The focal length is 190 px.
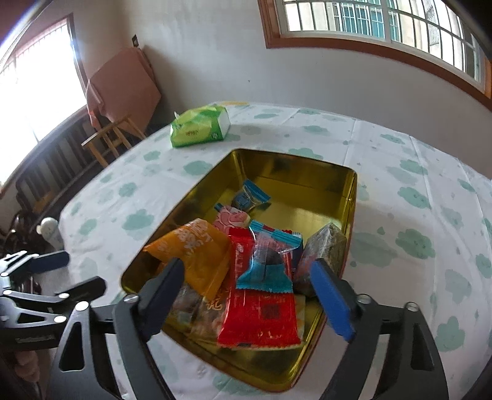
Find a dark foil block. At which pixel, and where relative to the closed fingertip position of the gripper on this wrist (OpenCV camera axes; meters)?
(323,249), offset (0.060, -0.003, 0.012)

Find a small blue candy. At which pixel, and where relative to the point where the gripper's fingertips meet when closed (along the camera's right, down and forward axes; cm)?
[249, 197], offset (0.2, -5.1, 10.7)

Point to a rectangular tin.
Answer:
[350, 197]

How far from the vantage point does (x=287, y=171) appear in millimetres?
254

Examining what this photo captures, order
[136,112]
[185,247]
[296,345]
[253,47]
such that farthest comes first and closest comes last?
[136,112], [253,47], [185,247], [296,345]

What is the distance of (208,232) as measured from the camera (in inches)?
6.41

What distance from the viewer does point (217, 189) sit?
0.847 ft

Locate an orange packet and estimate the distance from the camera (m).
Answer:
(197,246), 0.154 m

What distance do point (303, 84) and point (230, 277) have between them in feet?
4.045

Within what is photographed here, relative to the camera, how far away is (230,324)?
0.121m

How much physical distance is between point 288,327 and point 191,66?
1934mm

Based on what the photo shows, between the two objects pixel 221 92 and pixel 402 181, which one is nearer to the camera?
pixel 402 181

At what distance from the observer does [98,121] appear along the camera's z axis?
5.273 feet

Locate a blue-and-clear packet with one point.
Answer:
(264, 270)

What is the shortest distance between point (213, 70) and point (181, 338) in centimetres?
171.7

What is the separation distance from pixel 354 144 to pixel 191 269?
0.367 meters

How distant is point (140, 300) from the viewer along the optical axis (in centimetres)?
6.7

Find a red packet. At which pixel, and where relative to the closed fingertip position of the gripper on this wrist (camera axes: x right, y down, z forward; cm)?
[261,310], offset (1.0, 4.1, -0.1)

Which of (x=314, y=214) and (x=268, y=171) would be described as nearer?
(x=314, y=214)

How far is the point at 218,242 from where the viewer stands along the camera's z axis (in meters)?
0.168

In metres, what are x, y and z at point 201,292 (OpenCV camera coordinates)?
(-0.038, 0.070, 0.145)

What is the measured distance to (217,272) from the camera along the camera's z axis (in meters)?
0.158

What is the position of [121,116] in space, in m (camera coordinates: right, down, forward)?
(-1.372, -1.000, 1.555)
